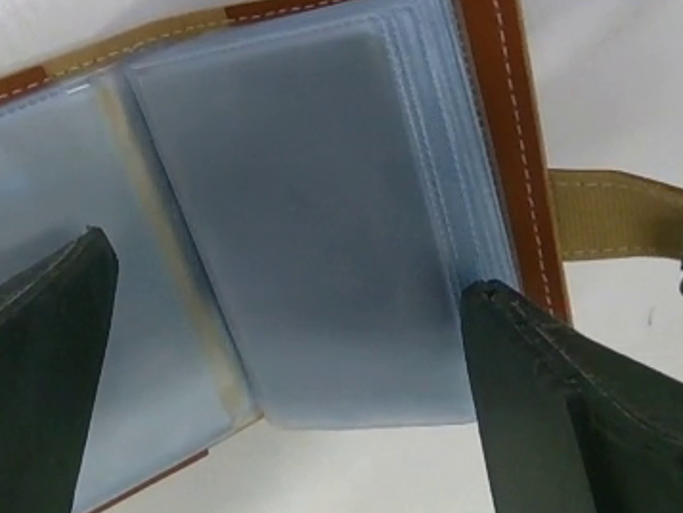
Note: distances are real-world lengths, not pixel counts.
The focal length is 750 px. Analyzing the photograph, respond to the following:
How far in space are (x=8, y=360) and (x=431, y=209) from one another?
7.7 cm

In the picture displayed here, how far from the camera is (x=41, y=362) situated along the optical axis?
0.377ft

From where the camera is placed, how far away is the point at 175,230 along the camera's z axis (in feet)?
0.532

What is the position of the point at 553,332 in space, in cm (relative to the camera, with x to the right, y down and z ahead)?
(3.1, 1.1, 11.2)

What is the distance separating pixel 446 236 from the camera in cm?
14.4

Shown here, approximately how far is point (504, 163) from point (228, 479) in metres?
0.116

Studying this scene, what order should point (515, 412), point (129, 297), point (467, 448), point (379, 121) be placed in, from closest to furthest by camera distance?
point (515, 412) < point (379, 121) < point (129, 297) < point (467, 448)

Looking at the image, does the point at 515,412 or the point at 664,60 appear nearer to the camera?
the point at 515,412

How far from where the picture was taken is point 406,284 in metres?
0.152

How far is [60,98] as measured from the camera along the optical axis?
144mm

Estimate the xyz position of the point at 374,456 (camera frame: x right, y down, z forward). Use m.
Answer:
(0.009, 0.058, 0.223)

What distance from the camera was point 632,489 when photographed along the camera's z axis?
74 millimetres

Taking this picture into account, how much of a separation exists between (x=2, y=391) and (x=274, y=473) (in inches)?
4.66

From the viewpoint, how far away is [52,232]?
15.1 cm

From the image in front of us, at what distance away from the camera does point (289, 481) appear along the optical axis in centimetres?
21.2

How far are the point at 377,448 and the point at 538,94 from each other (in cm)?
11.1

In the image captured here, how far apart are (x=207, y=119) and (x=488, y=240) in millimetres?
59

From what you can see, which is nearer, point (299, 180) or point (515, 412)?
point (515, 412)

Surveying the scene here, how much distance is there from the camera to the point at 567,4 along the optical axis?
0.199 metres

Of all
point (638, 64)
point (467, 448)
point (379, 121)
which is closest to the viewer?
point (379, 121)

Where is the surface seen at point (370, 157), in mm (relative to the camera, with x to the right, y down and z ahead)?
(5, -19, 140)

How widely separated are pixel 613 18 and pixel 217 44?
0.125 m

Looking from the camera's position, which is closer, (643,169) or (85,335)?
(85,335)
